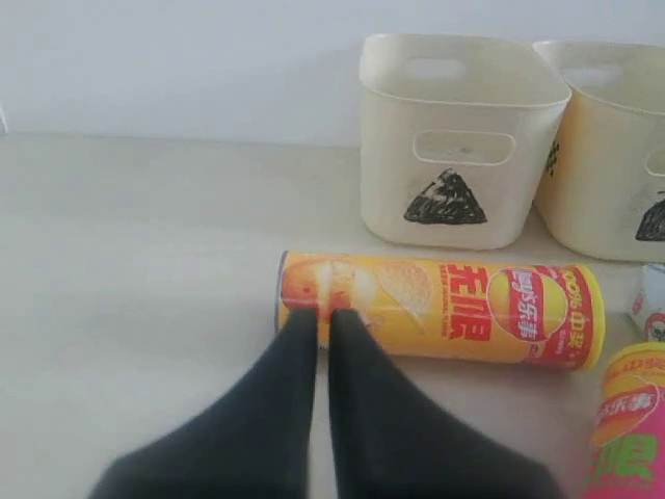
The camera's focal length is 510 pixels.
How far off is the spot at (409, 188) from whoever took this picture? Reply in plain English. -> Around 44.4 centimeters.
Depth to the spot at (444, 105), please. Reply in plain English. -> Close to 39.2 centimeters.
100 centimeters: is the spot at (457, 18) farther than that from the camera? -> No
In this image, is the spot at (113, 50) over 100 centimeters away from the camera? -> No
Could you estimate how far the spot at (471, 393) is from the camera? Reply in plain English. -> Looks like 33.9 centimeters.
